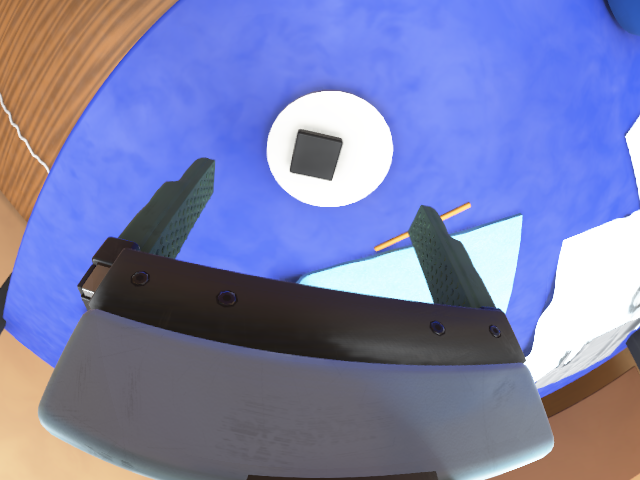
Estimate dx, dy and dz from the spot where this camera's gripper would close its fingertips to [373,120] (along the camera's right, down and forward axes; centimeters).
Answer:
(4.1, -6.7, 5.3)

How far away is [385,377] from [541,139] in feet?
0.928

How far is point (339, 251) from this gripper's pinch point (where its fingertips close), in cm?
15.0

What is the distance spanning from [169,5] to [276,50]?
0.928 meters

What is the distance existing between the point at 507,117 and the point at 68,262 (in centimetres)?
55.6

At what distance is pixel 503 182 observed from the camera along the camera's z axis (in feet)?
0.794

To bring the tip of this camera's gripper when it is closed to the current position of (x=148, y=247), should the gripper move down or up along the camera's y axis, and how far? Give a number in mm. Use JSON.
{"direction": "down", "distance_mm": 25}

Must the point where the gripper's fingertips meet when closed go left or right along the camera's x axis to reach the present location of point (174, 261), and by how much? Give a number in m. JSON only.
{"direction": "left", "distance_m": 0.033}

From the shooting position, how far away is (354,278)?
313mm

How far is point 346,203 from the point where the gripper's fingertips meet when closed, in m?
0.103

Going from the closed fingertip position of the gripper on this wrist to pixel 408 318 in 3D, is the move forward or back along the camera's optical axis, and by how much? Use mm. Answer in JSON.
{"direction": "back", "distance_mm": 84}

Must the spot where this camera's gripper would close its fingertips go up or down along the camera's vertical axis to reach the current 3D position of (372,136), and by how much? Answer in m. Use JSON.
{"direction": "up", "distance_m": 0.057}

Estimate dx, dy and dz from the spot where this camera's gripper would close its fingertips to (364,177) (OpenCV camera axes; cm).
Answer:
(3.8, -2.9, 8.4)

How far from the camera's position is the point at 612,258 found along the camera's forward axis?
0.311 meters

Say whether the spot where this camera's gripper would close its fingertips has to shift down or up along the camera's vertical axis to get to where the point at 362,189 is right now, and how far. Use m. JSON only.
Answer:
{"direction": "up", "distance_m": 0.020}

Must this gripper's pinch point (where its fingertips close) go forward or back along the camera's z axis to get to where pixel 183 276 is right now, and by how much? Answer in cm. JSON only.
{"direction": "back", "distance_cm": 9.1}

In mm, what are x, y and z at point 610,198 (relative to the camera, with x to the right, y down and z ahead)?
(383, -55, 244)

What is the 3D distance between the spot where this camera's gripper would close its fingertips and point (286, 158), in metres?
0.088

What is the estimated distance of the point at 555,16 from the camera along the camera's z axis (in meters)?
0.136

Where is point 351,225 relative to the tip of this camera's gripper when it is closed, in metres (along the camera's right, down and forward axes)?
(0.031, 0.009, 0.124)
